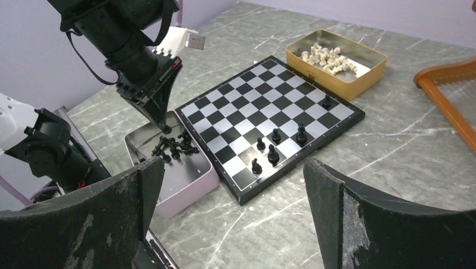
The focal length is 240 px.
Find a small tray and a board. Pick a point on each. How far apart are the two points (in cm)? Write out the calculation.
Small tray: at (347, 83), depth ~ 45.4 cm
Board: at (268, 98), depth ~ 51.7 cm
Offset across the image ~ 14.3 cm
Depth offset = 51.7 - 45.4 = 6.3 cm
Straight-line distance = sqrt(offset across the image**2 + depth offset**2) = sqrt(14.3**2 + 6.3**2) = 15.6 cm
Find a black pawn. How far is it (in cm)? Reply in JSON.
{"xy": [260, 145], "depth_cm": 43.6}
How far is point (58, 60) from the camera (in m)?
0.620
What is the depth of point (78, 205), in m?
0.075
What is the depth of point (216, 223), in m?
0.381
